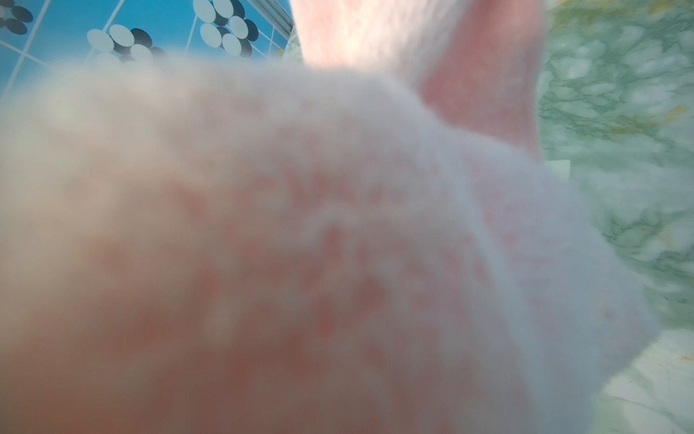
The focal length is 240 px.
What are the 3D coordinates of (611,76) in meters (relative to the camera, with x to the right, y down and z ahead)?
(0.233, -0.117, 0.222)

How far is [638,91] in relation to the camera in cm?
20.9

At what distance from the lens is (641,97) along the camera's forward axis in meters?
0.207

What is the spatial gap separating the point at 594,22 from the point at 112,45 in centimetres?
74.3

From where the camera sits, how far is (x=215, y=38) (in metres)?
0.578

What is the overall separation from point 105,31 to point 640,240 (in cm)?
80.4

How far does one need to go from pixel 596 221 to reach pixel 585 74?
137mm

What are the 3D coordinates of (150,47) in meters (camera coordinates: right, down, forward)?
(-0.427, -0.320, 0.500)

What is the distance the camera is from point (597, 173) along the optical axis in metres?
0.211

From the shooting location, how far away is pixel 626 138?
0.675 feet

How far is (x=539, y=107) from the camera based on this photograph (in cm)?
25.0

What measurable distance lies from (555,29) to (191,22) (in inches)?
26.79

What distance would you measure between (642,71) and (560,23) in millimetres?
94

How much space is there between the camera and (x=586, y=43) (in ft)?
0.786

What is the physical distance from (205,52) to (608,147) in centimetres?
74.2

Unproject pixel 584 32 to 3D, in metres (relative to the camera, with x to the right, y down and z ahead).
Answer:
(0.229, -0.171, 0.244)

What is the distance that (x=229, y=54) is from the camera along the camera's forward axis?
606 millimetres

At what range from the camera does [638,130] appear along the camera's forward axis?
203mm
